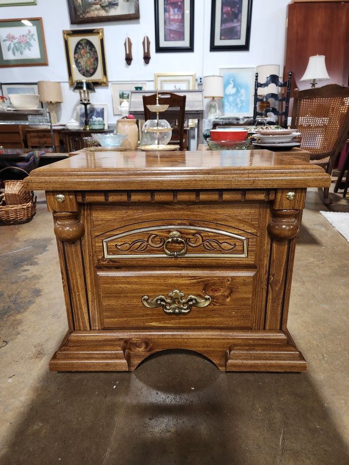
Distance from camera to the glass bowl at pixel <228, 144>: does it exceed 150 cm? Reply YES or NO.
YES.
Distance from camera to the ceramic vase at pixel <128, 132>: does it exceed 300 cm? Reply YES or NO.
NO.
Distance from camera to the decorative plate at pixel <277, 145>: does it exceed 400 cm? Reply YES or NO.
NO.
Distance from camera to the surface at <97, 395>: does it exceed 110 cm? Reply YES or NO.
YES.
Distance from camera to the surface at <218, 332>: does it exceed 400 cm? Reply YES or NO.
NO.
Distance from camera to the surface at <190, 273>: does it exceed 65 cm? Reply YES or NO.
YES.
